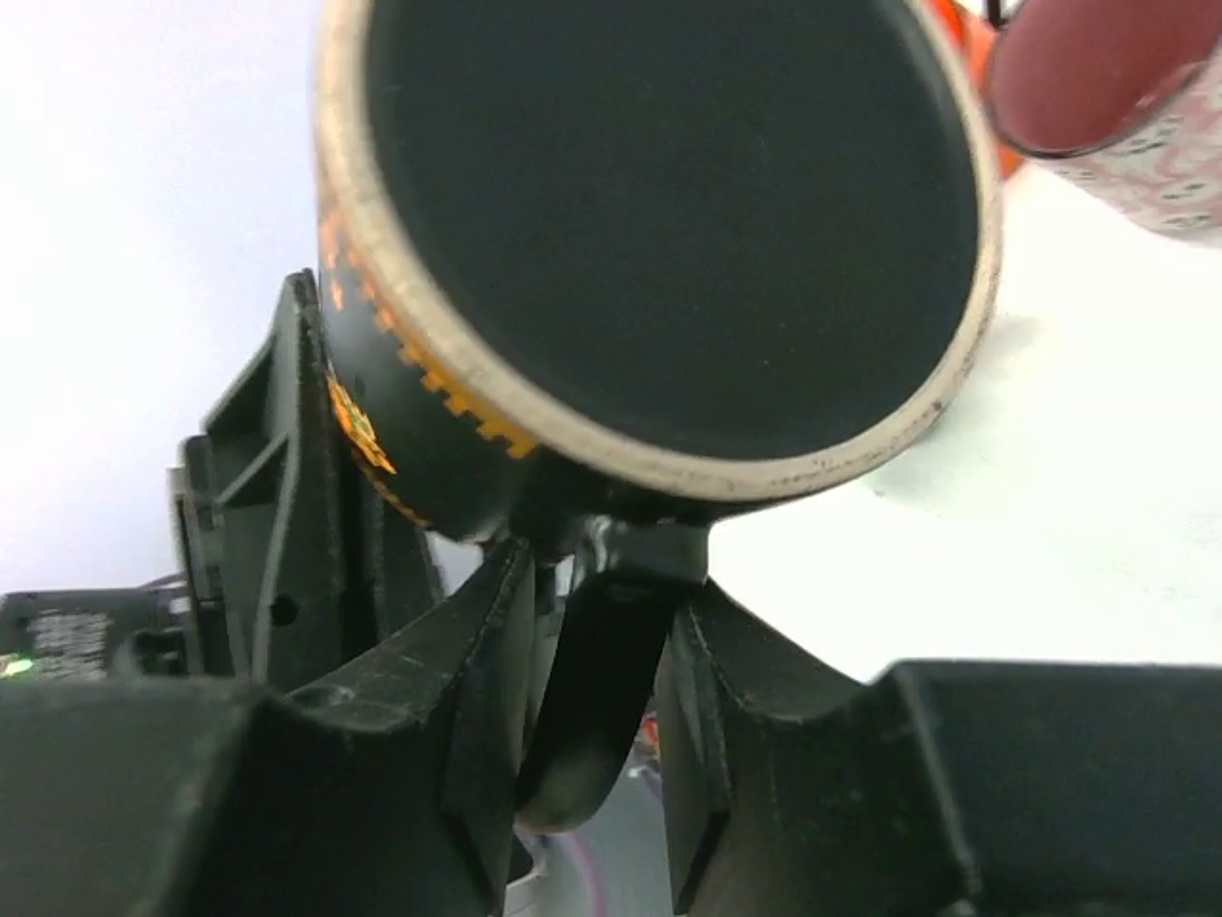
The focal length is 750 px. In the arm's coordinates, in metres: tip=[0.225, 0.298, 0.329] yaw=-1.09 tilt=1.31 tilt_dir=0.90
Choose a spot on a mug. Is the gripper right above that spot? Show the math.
Mug: pixel (1100, 86)
Going straight down, the gripper lands at: (1214, 587)
Error right in the picture ≈ 0.006 m (measured parallel to the ground, though from here the point appears left of the landing spot)
Error up in the picture ≈ 0.223 m
Picture right, in the arm's axes = (cos(yaw), sin(yaw)) = (cos(-1.09), sin(-1.09)) = (0.462, -0.887)
Picture up, in the arm's axes = (-sin(yaw), cos(yaw)) = (0.887, 0.462)
Move = error right × picture right + error up × picture up = 0.006 × (0.462, -0.887) + 0.223 × (0.887, 0.462) = (0.201, 0.098) m
Target = tip + move = (0.225, 0.298) + (0.201, 0.098) = (0.426, 0.396) m
Length of the move = √(0.201² + 0.098²) = 0.224 m
Lined up (within 0.02 m)? 0.224 ≥ 0.02, so no
